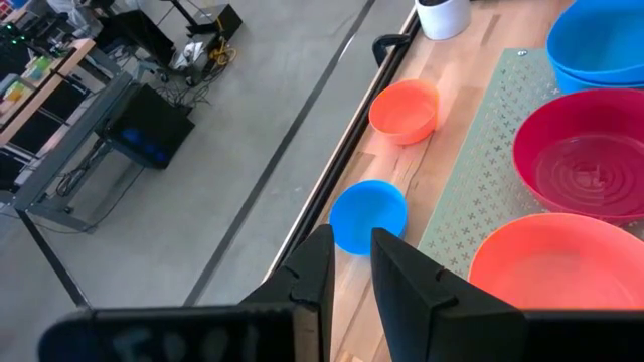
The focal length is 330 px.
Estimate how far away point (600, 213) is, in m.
0.255
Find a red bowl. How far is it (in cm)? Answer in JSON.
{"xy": [578, 151], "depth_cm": 28.9}
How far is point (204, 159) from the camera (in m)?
2.426
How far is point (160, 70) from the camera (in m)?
3.033
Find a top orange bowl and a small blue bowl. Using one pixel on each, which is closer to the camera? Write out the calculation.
Top orange bowl: at (404, 111), depth ≈ 59.3 cm
Small blue bowl: at (369, 206), depth ≈ 52.2 cm
Compare the depths: 52.2 < 59.3
Closer: small blue bowl
